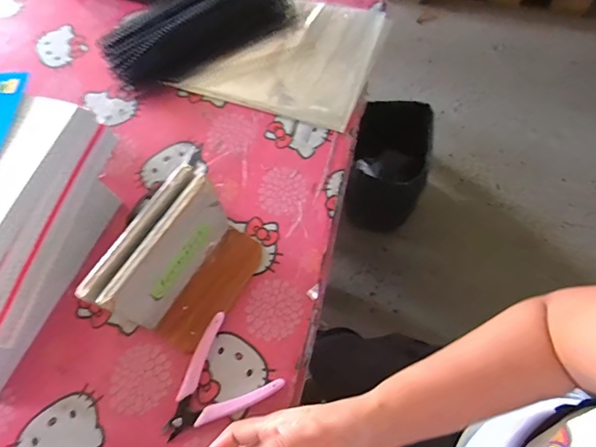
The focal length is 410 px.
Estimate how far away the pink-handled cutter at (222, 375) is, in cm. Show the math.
Edges: (167, 440), (260, 356)
Actual size across the line of sight: about 12.7 cm
Size in pixels = sqrt((260 - 167)^2 + (440 - 356)^2) = 125 px
Depth = focal length * actual size / size in pixels = 410 * 12.7 / 125 = 41.7 cm
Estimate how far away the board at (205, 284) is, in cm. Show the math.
Edges: (251, 237), (172, 344)
Actual size across the line of sight: about 15.1 cm
Size in pixels = sqrt((251 - 172)^2 + (344 - 237)^2) = 133 px
Depth = focal length * actual size / size in pixels = 410 * 15.1 / 133 = 46.5 cm
